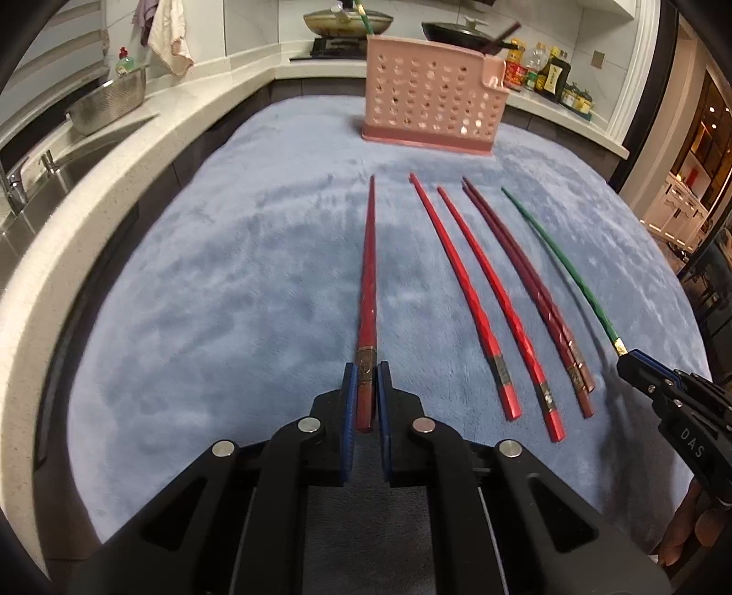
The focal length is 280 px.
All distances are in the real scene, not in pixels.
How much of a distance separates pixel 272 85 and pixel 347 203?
2.240 ft

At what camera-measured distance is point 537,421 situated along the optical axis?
13.2cm

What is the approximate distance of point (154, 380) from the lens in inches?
5.04

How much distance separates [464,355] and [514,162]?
1.038 feet

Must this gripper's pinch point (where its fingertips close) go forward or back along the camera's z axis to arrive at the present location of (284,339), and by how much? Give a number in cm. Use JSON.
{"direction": "forward", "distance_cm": 2.3}

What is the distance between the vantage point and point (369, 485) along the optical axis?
0.372ft

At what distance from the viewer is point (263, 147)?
30.5 cm

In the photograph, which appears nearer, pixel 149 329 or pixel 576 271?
pixel 149 329

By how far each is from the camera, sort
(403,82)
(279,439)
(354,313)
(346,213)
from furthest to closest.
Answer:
(403,82), (346,213), (354,313), (279,439)

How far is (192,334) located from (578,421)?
251 millimetres

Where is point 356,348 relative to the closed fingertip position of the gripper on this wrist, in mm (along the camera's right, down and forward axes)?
(-5, -6, 25)

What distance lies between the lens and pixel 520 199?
10.33 inches

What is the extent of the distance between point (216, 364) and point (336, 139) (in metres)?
0.306

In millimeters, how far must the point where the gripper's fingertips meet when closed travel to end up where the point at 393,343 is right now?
34

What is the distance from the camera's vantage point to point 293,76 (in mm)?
577

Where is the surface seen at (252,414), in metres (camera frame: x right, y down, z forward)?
(-0.059, 0.061, 0.129)

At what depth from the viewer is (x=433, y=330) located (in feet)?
0.544

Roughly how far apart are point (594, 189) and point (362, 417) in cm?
48.2

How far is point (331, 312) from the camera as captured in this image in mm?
167

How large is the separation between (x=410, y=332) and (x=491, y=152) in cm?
32.2

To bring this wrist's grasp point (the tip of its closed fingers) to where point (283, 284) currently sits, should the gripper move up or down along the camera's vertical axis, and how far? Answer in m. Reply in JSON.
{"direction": "up", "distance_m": 0.042}

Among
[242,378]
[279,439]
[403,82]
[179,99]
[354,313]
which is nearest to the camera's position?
[279,439]

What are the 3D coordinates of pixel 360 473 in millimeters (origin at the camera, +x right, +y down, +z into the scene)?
(-3, 85, 117)

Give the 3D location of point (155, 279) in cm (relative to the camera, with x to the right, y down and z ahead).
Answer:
(-15.8, -1.3, 16.7)

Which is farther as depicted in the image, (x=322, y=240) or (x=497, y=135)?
(x=497, y=135)

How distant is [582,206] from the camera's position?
274 mm

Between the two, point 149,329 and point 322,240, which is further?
point 322,240
